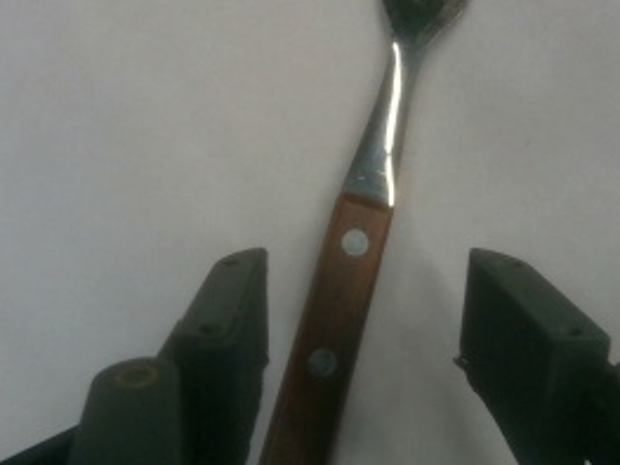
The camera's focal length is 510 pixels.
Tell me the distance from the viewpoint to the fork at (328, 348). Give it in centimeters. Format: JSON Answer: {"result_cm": 12}
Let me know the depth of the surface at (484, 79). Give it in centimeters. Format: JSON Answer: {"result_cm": 13}
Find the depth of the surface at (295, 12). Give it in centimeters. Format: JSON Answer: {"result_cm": 13}
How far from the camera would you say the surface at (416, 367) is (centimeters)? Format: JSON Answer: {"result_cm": 12}
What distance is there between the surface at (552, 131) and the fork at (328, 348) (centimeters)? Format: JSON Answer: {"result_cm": 8}
